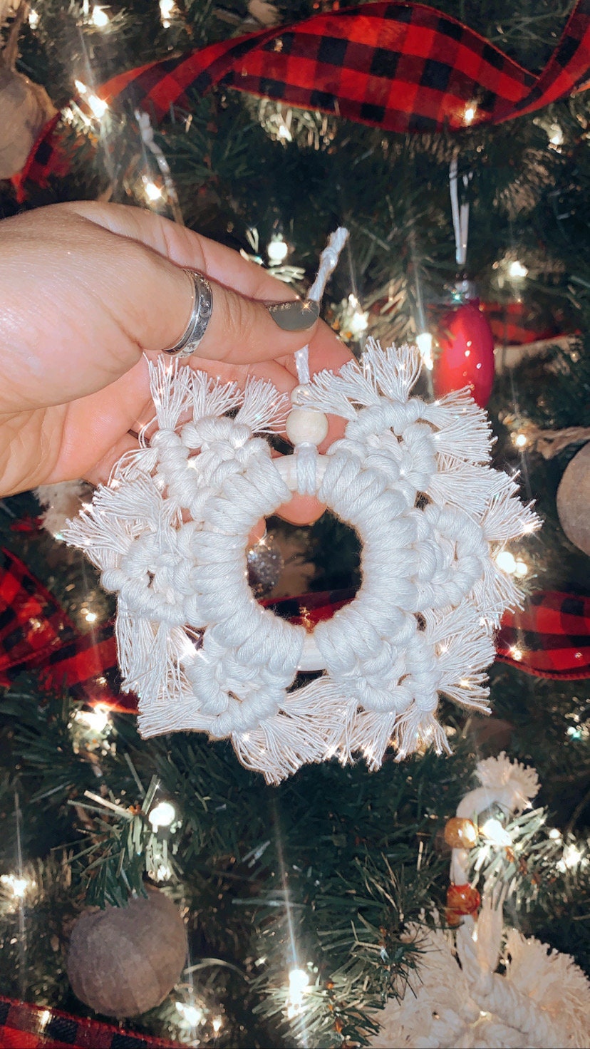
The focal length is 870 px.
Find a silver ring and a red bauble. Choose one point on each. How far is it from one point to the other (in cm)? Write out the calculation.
Silver ring: at (195, 316), depth ≈ 23.4 cm
Red bauble: at (465, 353), depth ≈ 26.9 cm
Offset across the image ≈ 8.0 cm
Depth offset = 26.9 − 23.4 = 3.5 cm
Distance = √(offset across the image² + depth offset²) = √(8.0² + 3.5²) = 8.7 cm
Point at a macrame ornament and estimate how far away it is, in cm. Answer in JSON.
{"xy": [373, 491], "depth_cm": 22.4}
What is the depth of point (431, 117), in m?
0.27
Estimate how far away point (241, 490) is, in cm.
22.5
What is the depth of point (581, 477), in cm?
25.7
